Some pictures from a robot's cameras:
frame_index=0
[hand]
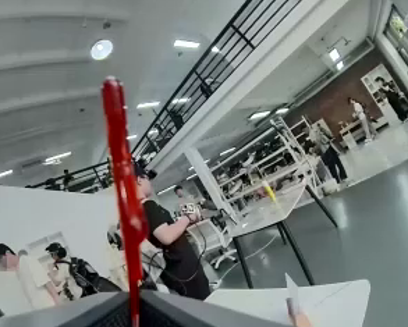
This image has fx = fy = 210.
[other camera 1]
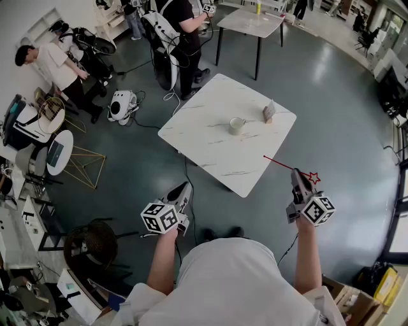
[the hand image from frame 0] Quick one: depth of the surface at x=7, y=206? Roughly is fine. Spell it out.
nine feet
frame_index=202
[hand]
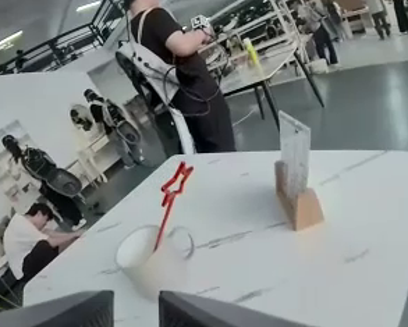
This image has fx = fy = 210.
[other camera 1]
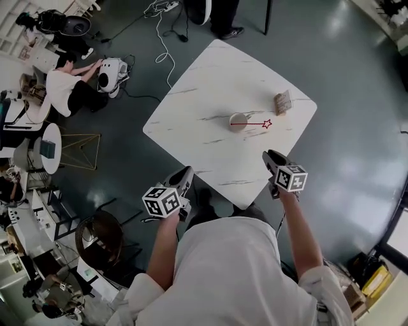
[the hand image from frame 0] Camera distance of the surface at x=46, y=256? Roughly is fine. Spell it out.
nine feet
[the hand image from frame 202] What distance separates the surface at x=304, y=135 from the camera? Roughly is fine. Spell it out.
one foot
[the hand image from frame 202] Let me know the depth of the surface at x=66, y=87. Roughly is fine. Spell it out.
eleven feet
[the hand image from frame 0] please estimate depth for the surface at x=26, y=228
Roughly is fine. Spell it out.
nine feet
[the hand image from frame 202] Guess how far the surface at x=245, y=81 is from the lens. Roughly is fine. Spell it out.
five feet
